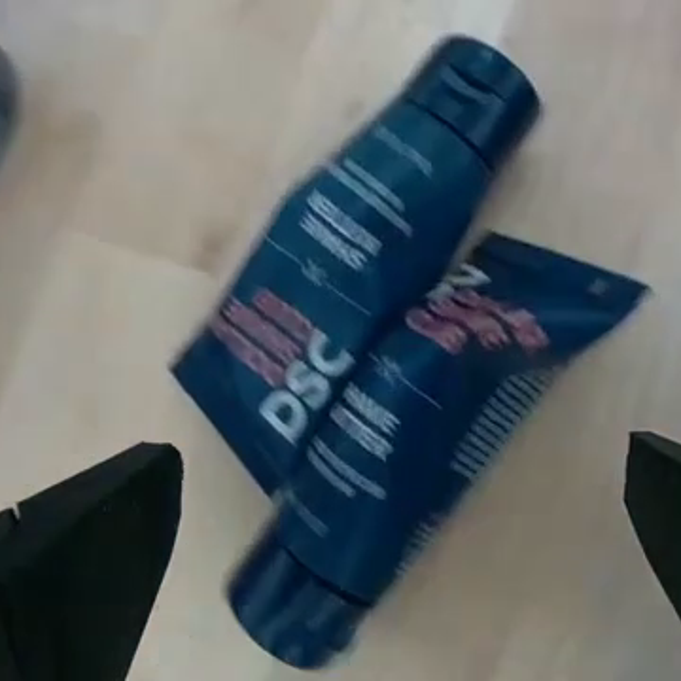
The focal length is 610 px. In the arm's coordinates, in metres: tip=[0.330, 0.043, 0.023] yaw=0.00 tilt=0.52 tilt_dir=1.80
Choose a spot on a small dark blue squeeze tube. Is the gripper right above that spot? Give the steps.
Small dark blue squeeze tube: pixel (456, 375)
Where the gripper would land: (403, 453)
Error right in the picture ≈ 0.010 m
Error up in the picture ≈ 0.015 m
Picture right, in the arm's axes = (cos(yaw), sin(yaw)) = (cos(0.00), sin(0.00)) = (1.000, 0.000)
Picture up, in the arm's axes = (-sin(yaw), cos(yaw)) = (0.000, 1.000)
Move = error right × picture right + error up × picture up = 0.010 × (1.000, 0.000) + 0.015 × (0.000, 1.000) = (0.010, 0.015) m
Target = tip + move = (0.330, 0.043) + (0.010, 0.015) = (0.340, 0.058) m
Length of the move = √(0.010² + 0.015²) = 0.018 m
Lined up (within 0.02 m)? 0.018 < 0.02, so yes
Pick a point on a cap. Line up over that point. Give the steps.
Cap: pixel (468, 86)
Where the gripper would land: (403, 453)
Error right in the picture ≈ 0.015 m
Error up in the picture ≈ 0.073 m
Picture right, in the arm's axes = (cos(yaw), sin(yaw)) = (cos(0.00), sin(0.00)) = (1.000, 0.000)
Picture up, in the arm's axes = (-sin(yaw), cos(yaw)) = (0.000, 1.000)
Move = error right × picture right + error up × picture up = 0.015 × (1.000, 0.000) + 0.073 × (0.000, 1.000) = (0.015, 0.073) m
Target = tip + move = (0.330, 0.043) + (0.015, 0.073) = (0.345, 0.116) m
Length of the move = √(0.015² + 0.073²) = 0.075 m
Lined up already (within 0.02 m)? 0.075 ≥ 0.02, so no
